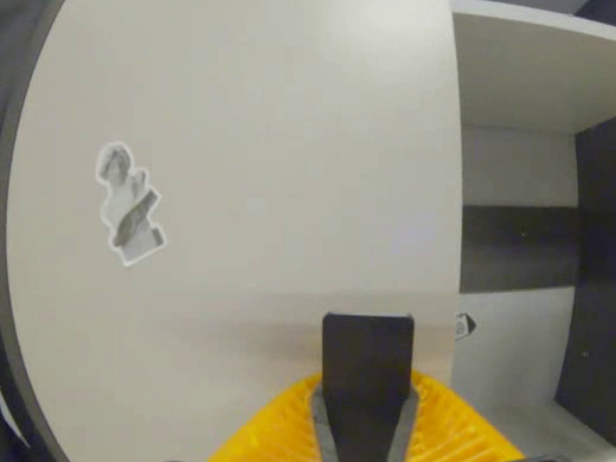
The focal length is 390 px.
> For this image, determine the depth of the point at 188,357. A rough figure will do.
about 7 in
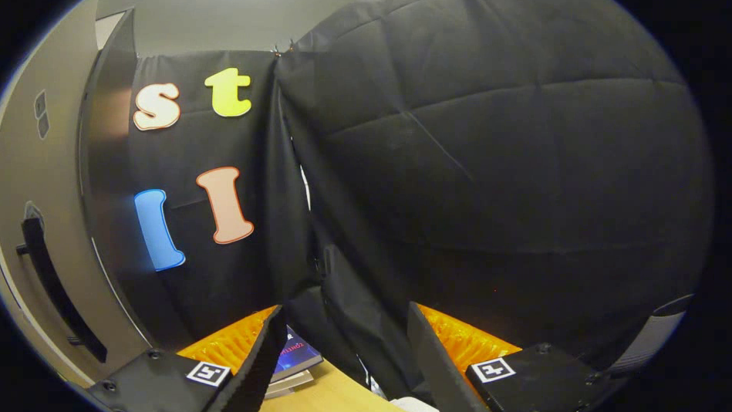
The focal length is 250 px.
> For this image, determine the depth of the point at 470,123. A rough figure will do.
about 17 in
